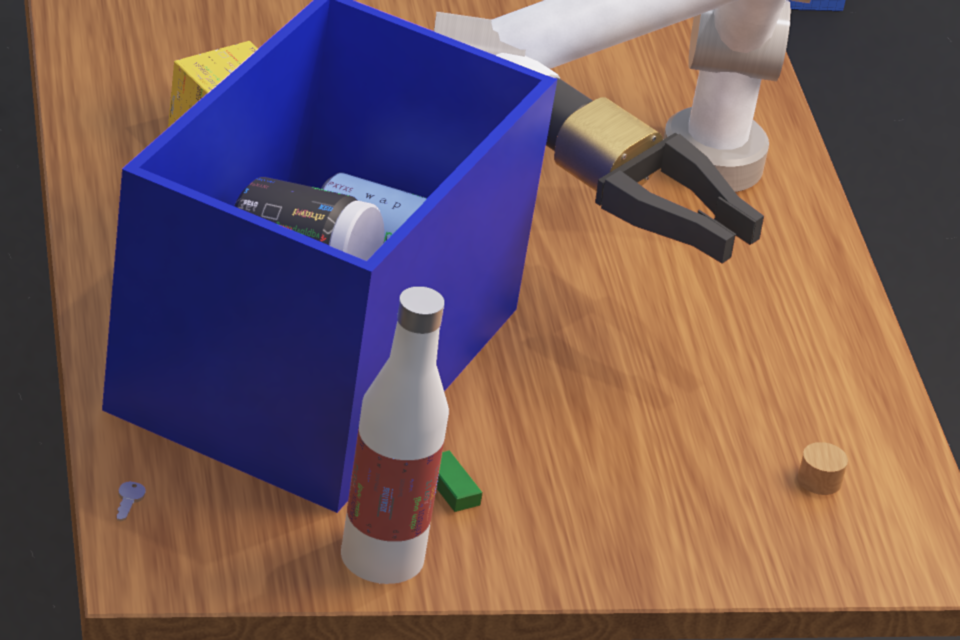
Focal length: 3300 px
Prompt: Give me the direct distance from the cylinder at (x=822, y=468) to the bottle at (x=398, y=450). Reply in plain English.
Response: distance from the cylinder at (x=822, y=468) to the bottle at (x=398, y=450) is roughly 0.38 m

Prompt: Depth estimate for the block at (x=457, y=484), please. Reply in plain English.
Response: The z-distance from the camera to the block at (x=457, y=484) is 2.41 m.

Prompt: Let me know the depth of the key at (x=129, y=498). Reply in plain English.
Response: The key at (x=129, y=498) sits 2.37 m from the camera.

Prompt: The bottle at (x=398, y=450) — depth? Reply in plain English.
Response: The bottle at (x=398, y=450) has a depth from the camera of 2.27 m.

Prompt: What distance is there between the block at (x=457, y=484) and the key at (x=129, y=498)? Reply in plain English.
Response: Taking depth into account, the block at (x=457, y=484) and the key at (x=129, y=498) are 0.24 m apart.

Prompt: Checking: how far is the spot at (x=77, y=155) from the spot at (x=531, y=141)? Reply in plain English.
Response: The vector from the spot at (x=77, y=155) to the spot at (x=531, y=141) has a length of 0.43 m.

